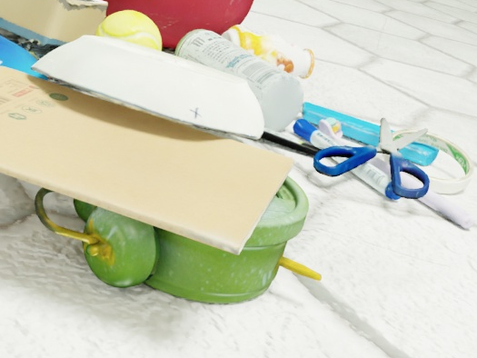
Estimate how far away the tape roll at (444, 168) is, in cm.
77.8
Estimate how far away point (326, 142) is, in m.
0.737
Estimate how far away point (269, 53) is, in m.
0.903
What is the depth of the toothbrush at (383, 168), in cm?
74.0
